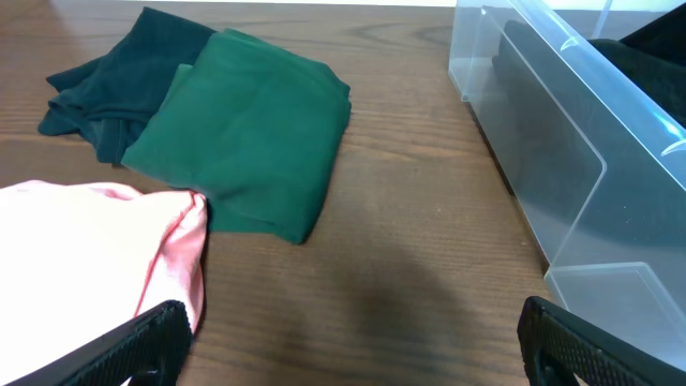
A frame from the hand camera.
left/right distance from the fingertips to the pink cloth at (101, 241)
1. right 5.6 in
2. left 5.6 in
Answer:
2
Along the gripper's pointing direction, how far is the fingertip plane from the dark green cloth at (239, 139)?
1. 6.3 in
2. 3.0 in
3. 27.3 in
4. 13.1 in
Answer:
1
What's the forward offset of the pink cloth at (101, 241) from the fingertips along the tool axis?
1. 1.1 in
2. 2.0 in
3. 3.8 in
4. 0.6 in
Answer:
3
Shift needed to aim at the dark green cloth at (239, 139), excluding any forward motion?
1. right 2.8 in / up 0.0 in
2. left 2.8 in / up 0.0 in
Answer:
2
